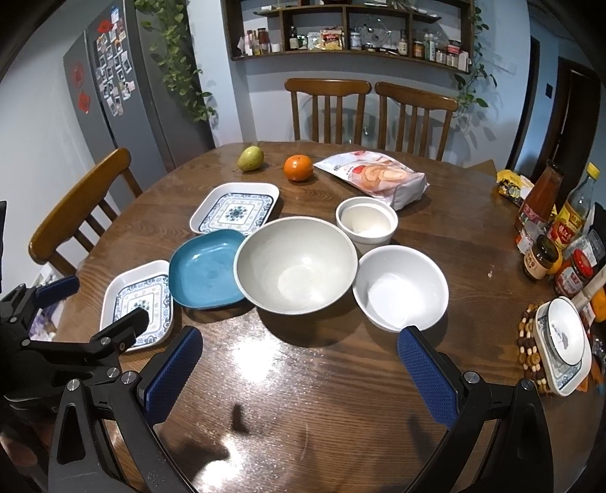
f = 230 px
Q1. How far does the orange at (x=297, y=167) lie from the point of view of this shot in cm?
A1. 43.9

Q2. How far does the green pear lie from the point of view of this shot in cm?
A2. 48.9

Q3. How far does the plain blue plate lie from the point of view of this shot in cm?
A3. 33.0

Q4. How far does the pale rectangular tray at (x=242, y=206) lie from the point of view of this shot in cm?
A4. 42.6

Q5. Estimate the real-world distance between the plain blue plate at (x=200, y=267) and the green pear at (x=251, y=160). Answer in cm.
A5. 28.9

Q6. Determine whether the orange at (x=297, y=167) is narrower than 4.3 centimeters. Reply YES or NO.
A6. NO

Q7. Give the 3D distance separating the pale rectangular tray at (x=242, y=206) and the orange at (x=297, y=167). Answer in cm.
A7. 13.3

